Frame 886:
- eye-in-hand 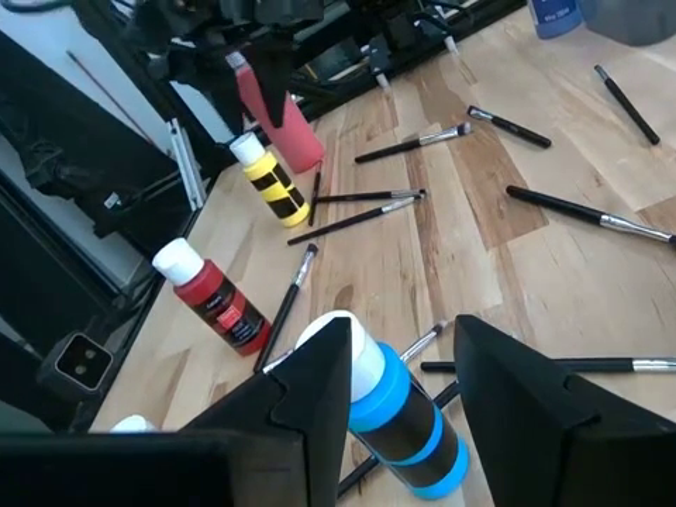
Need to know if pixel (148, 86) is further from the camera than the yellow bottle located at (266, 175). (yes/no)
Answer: Yes
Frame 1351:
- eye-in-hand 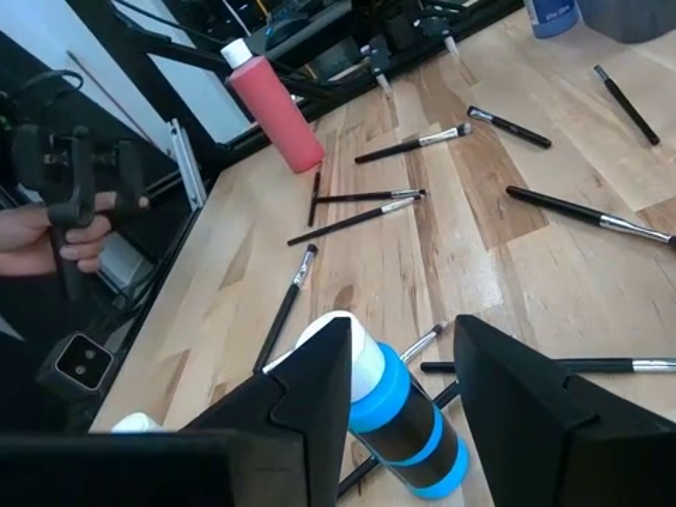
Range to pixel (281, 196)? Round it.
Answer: Around 22 inches
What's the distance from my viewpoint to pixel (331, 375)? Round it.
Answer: Around 3 inches
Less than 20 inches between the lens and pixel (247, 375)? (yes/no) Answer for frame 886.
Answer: Yes
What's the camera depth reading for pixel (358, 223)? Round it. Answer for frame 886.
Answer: Around 16 inches
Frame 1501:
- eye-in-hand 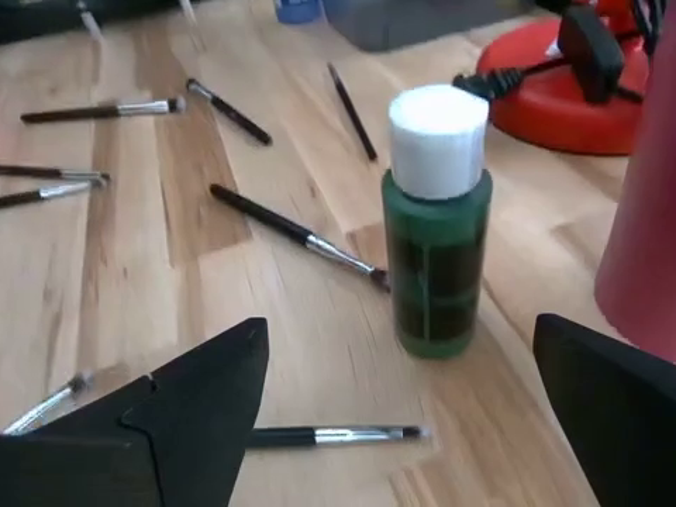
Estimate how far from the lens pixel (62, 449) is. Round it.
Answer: Around 2 inches
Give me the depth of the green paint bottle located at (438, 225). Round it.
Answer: Around 5 inches
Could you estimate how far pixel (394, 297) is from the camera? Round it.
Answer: Around 7 inches
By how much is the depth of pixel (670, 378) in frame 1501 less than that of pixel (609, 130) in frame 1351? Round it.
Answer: 10 inches
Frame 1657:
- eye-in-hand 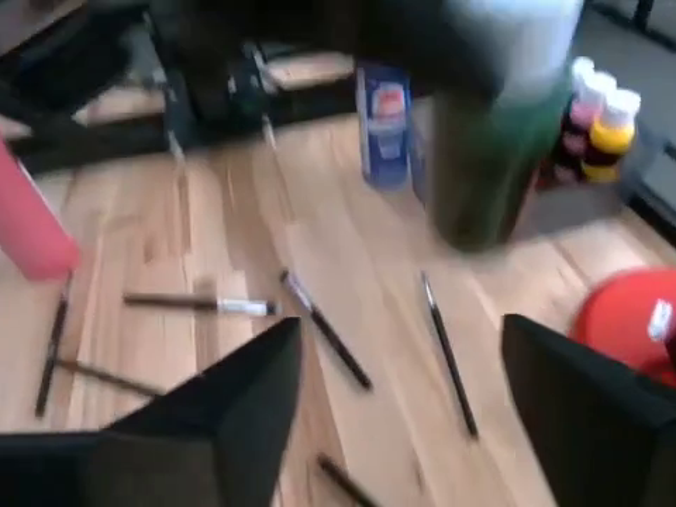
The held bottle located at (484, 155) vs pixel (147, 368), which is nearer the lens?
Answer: The held bottle located at (484, 155)
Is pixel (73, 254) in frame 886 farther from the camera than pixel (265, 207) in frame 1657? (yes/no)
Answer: Yes
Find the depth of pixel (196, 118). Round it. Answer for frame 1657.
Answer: Around 22 inches
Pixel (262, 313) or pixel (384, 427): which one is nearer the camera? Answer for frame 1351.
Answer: Pixel (384, 427)
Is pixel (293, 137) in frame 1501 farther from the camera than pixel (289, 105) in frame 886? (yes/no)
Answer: No
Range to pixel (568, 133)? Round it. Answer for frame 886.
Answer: Around 14 inches
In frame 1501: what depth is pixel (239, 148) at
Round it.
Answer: Around 12 inches
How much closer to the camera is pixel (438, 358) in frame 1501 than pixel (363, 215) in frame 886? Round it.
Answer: 9 inches
